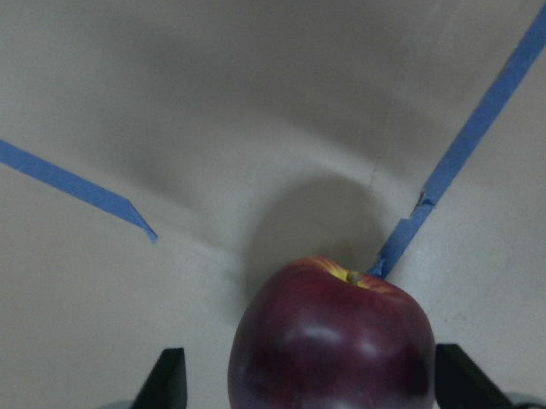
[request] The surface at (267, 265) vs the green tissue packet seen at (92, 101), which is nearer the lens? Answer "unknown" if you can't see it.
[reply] unknown
